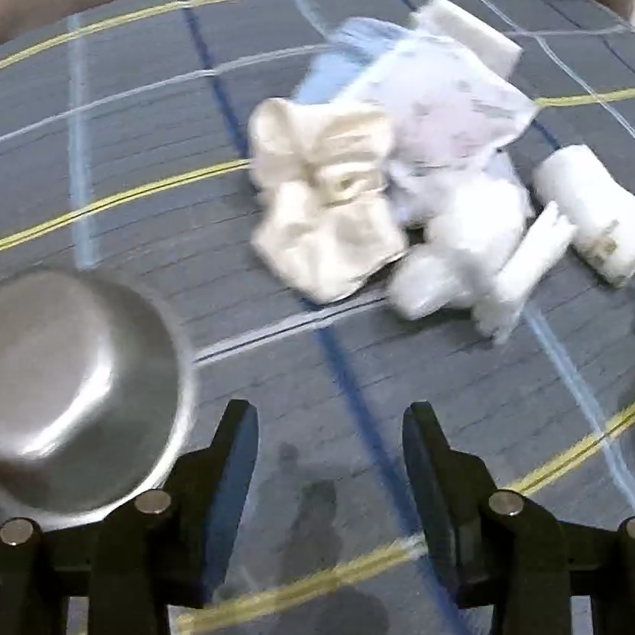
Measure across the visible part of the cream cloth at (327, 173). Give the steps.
Actual span ≈ 9.2 cm
Edges: (326, 103), (331, 302)
Apparent span = √((331 − 326)² + (302 − 103)²) = 199 px
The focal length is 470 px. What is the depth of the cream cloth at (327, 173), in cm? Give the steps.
Distance = focal length × actual span ÷ apparent span = 470 × 9.2 ÷ 199 = 21.7 cm
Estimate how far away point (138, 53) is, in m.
0.324
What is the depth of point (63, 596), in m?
0.063
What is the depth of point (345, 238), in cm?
20.9
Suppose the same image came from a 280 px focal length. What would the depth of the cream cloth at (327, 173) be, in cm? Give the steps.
Distance = focal length × actual span ÷ apparent span = 280 × 9.2 ÷ 199 = 12.9 cm
